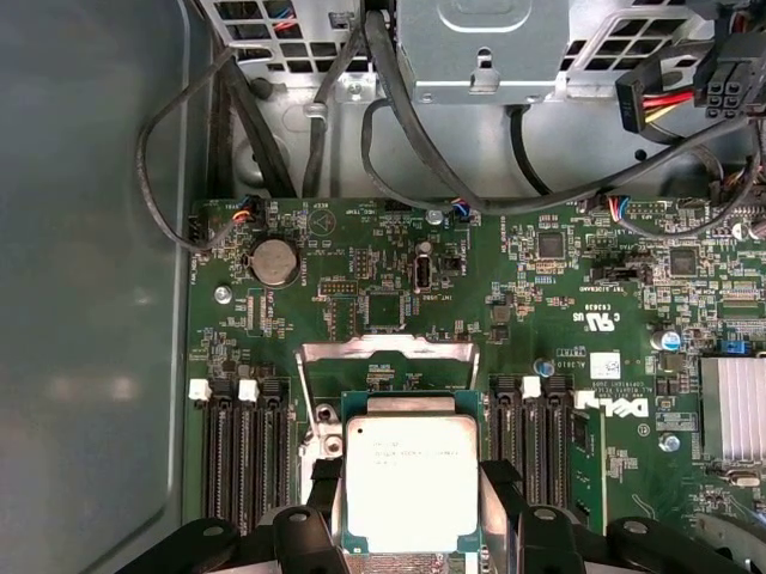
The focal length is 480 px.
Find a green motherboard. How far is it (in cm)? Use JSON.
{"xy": [581, 307], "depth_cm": 20.8}
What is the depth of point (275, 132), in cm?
23.6
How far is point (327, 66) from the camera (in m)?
0.219
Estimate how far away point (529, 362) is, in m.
0.207
